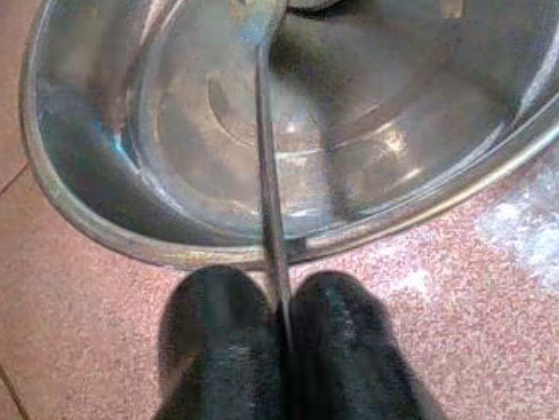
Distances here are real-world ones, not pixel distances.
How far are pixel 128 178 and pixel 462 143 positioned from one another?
84 millimetres

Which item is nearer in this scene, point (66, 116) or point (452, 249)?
point (452, 249)

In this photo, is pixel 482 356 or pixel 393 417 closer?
pixel 393 417

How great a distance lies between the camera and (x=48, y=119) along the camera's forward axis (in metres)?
0.17

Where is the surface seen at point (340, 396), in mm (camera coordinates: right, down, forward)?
(6, 20, 67)

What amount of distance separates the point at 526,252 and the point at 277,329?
59 mm

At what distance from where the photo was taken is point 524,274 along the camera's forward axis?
0.13 metres

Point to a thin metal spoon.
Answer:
(258,82)

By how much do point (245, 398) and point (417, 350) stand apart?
77 millimetres

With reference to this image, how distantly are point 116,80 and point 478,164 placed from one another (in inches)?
4.59

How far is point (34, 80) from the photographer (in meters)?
0.18

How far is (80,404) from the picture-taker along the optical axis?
0.17 meters

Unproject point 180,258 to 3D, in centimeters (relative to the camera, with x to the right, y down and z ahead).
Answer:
(-2.0, 1.0, 13.0)

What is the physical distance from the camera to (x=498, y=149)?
0.12 m

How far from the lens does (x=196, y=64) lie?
19.0cm

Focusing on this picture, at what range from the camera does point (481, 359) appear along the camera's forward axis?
12.9 cm

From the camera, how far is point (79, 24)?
0.19m

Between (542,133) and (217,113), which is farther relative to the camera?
(217,113)
